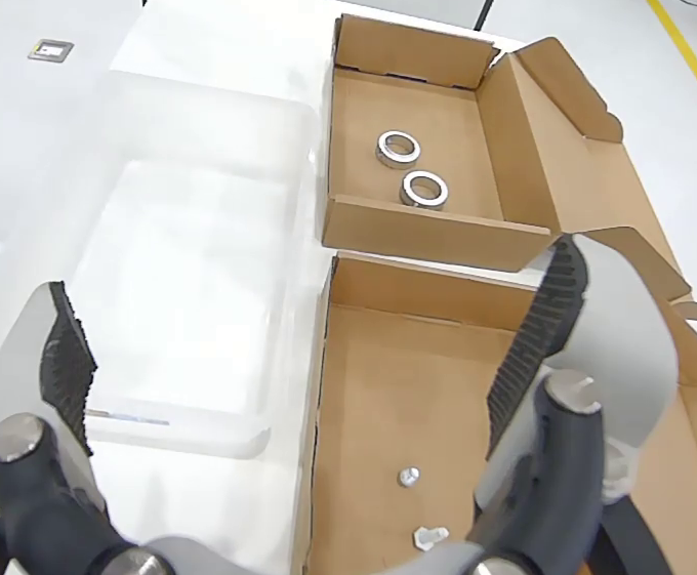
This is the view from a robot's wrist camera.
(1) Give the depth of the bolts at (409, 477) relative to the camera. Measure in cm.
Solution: 37.2
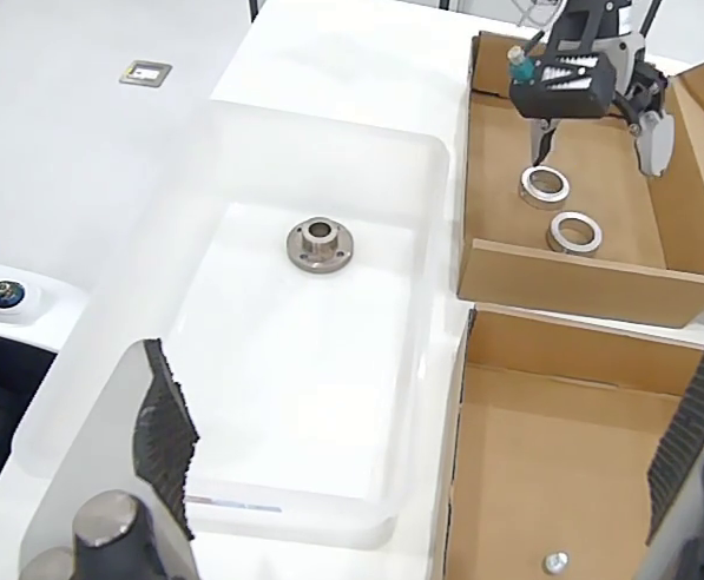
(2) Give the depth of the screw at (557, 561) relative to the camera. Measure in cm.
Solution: 33.8
